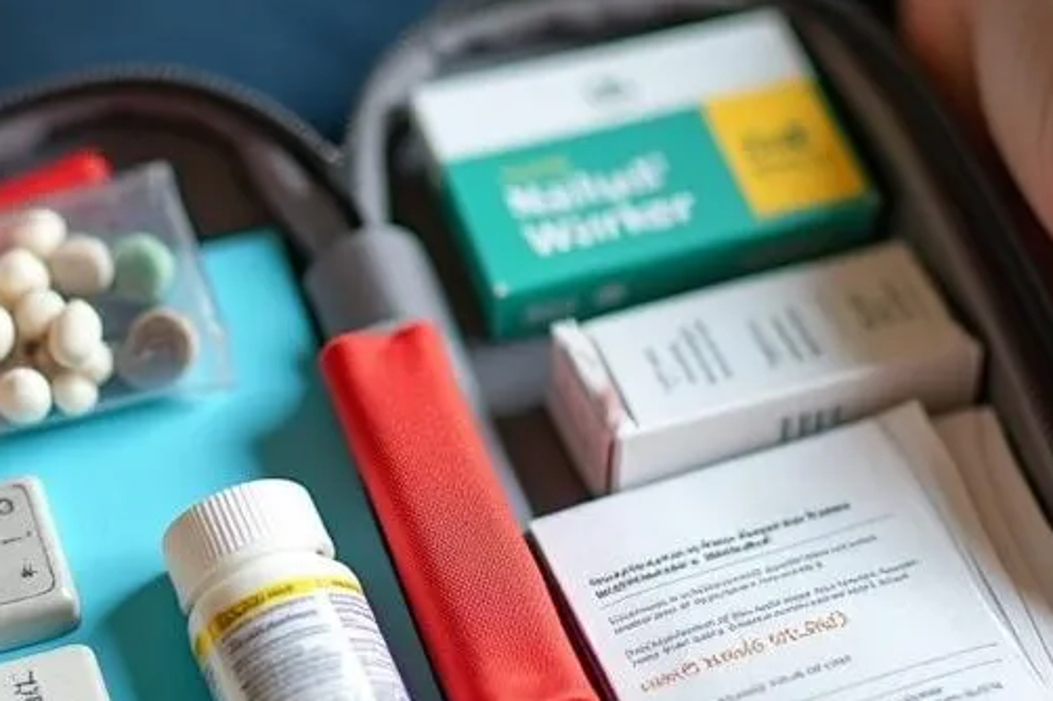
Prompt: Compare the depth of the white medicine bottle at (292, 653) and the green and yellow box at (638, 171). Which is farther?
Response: green and yellow box

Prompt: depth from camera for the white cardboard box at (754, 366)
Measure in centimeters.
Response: 58.7

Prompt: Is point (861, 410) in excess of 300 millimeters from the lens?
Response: Yep

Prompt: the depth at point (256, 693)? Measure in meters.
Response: 0.533

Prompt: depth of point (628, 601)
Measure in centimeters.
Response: 55.8

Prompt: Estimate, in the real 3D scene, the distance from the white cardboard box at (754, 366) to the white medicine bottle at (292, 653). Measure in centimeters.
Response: 10.3

